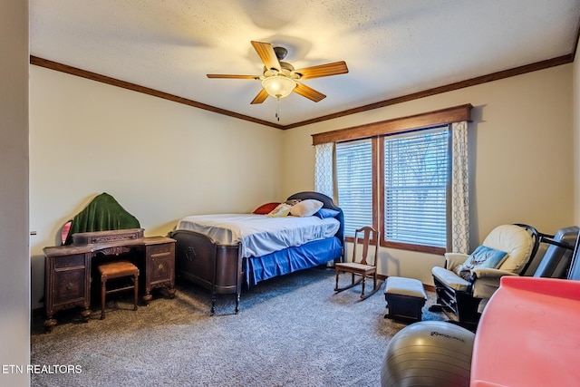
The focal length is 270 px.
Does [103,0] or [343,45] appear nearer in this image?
[103,0]

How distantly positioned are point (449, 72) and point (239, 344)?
12.0 ft

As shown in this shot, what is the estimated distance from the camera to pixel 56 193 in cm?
303

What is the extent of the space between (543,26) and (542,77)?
85cm

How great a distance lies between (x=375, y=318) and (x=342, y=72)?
8.06ft

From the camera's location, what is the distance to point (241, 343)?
229 centimetres

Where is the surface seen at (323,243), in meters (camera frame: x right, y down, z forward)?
(0.52, 0.76, 4.18)

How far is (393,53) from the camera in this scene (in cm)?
278

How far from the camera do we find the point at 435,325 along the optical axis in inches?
58.9

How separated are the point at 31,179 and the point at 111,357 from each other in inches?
83.5

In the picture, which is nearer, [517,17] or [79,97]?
[517,17]

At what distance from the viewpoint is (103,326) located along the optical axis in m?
2.57

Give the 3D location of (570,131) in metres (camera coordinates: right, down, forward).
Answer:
(2.86, -0.63, 2.78)

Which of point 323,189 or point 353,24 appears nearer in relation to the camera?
point 353,24

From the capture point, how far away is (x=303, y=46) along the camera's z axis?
2.67m

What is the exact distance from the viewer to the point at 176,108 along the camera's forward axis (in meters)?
4.05

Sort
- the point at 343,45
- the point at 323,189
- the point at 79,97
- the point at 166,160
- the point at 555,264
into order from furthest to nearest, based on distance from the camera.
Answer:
the point at 323,189 → the point at 166,160 → the point at 79,97 → the point at 343,45 → the point at 555,264

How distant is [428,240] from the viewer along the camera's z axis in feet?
12.3

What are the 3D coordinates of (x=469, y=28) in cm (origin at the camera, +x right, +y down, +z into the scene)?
(155, -142, 235)

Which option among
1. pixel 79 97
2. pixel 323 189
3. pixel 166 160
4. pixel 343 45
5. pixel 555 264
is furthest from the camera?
pixel 323 189

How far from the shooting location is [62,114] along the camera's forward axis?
121 inches

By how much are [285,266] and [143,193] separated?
84.9 inches

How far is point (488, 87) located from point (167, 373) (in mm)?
4342
